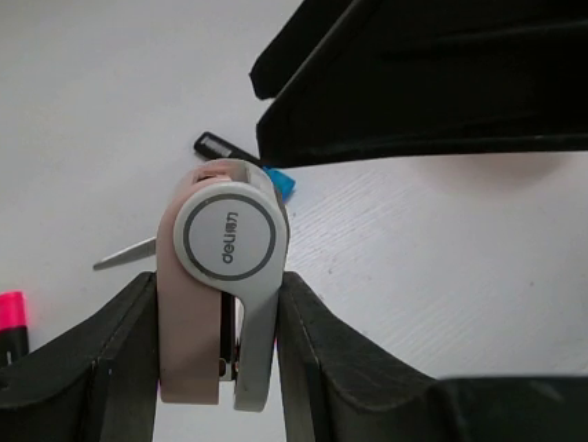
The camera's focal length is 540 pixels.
How far from pixel (6,260) is pixel (357,291), in centimeters? Answer in JSON.
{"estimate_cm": 31.4}
Going by depth from the camera, is pixel (574,137) the nearer one relative to pixel (569,241)? Answer in JSON.
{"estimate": true}
Give me the direct distance from pixel (574,137) to pixel (46,371). Report lengths in centimeters. Answer in JSON.
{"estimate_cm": 10.8}
Find the distance between pixel (405,186) and the camera. Report lengths in centimeters. Answer in JSON.
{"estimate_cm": 51.0}
Depth of pixel (219,172) from the viewer, in centimeters? Answer in JSON.
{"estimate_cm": 13.1}
Please determine whether pixel (46,371) is closer to the camera than pixel (357,291). Answer in JSON.
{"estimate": true}
camera to pixel (6,260) distance pls
Report lengths in centimeters. Answer in JSON.
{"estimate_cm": 46.3}
